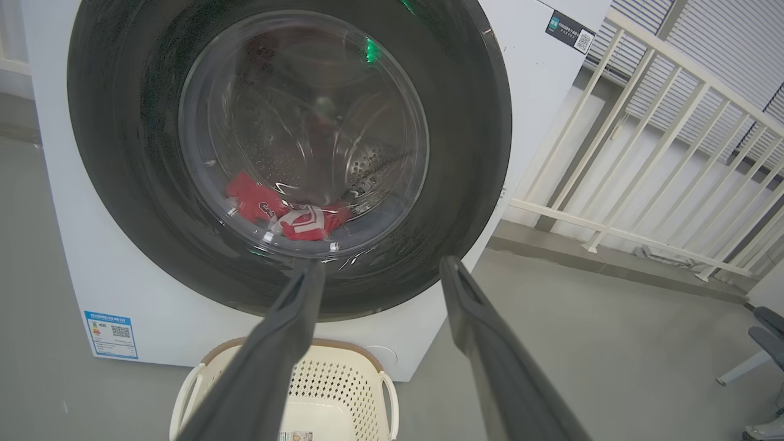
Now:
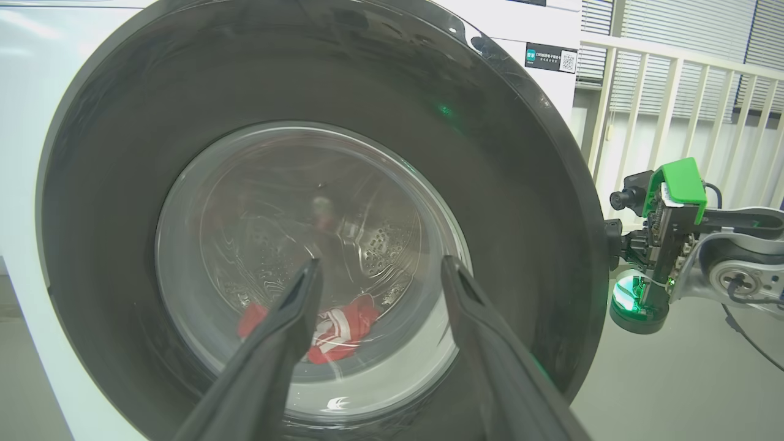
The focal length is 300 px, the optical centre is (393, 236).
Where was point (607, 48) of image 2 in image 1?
[648, 47]
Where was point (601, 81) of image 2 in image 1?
[629, 78]
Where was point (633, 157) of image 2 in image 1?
[625, 165]
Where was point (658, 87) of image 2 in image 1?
[676, 104]
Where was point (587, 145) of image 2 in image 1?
[589, 138]
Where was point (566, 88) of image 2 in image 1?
[573, 66]
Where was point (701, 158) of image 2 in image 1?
[683, 188]
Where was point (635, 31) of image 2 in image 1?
[681, 40]
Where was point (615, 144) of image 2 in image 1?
[615, 146]
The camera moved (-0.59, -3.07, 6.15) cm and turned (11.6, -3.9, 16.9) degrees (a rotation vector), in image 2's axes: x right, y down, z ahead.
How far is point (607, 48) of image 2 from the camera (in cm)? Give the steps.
Same point in image 1: (648, 47)
Lens distortion: too large to triangulate
Depth ~ 123.2 cm
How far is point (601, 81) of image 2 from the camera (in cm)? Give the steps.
Same point in image 1: (629, 78)
Lens distortion: too large to triangulate
Depth ~ 134.8 cm
